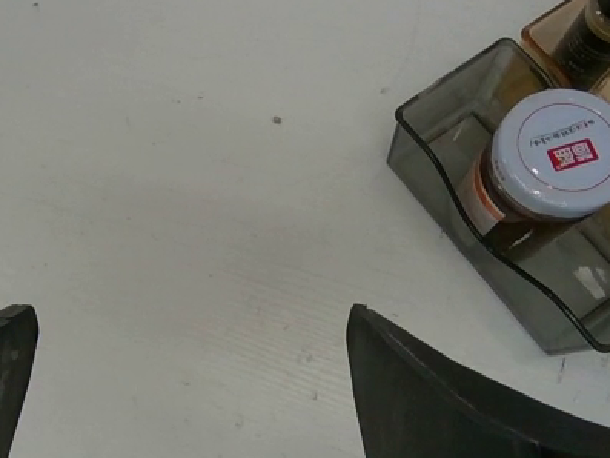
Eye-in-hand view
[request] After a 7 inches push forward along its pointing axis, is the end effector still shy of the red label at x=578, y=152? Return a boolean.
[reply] False
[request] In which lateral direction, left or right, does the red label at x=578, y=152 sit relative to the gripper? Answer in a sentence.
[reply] Horizontally, the red label at x=578, y=152 is offset from the gripper to the right.
